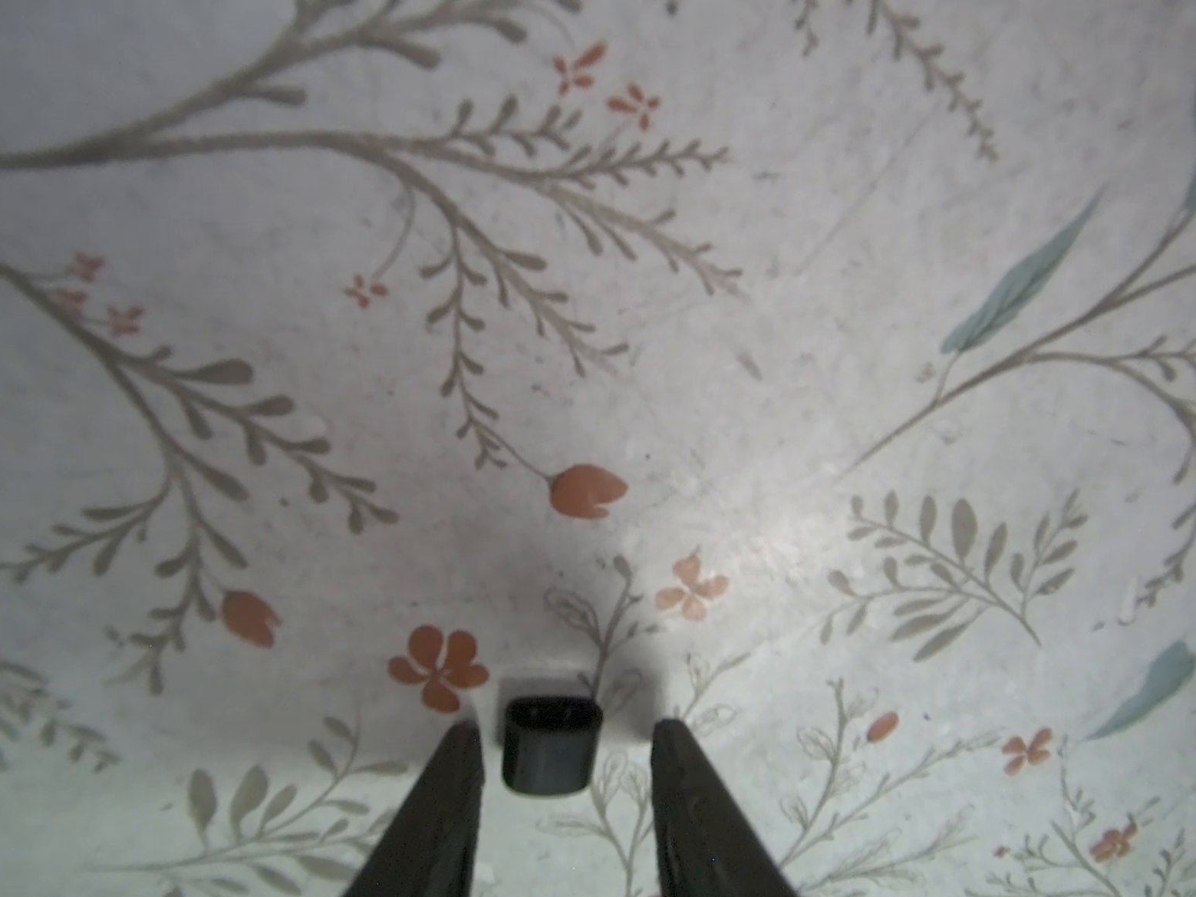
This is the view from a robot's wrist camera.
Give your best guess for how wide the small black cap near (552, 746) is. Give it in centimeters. It measures about 1.7 centimeters.
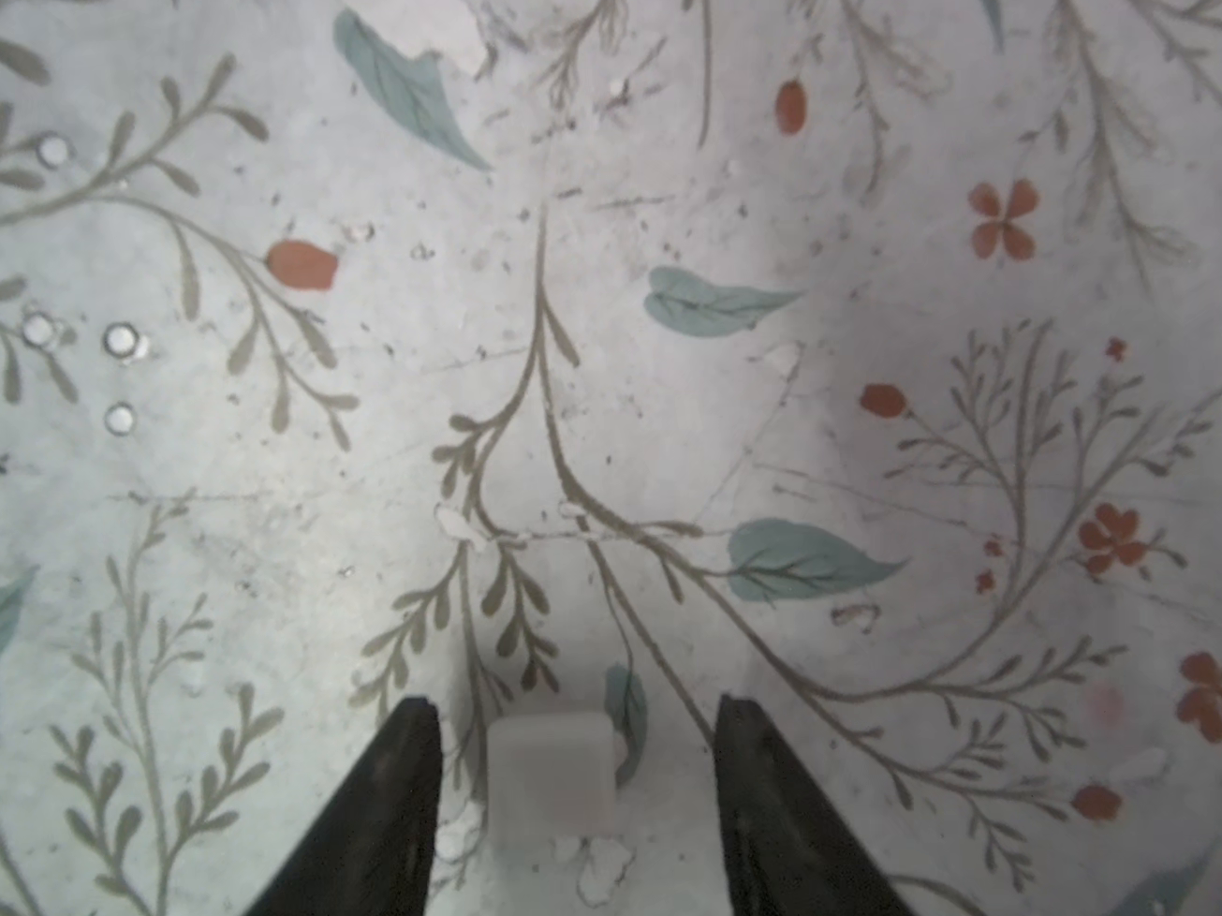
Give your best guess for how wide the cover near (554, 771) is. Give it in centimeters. It measures about 2.2 centimeters.
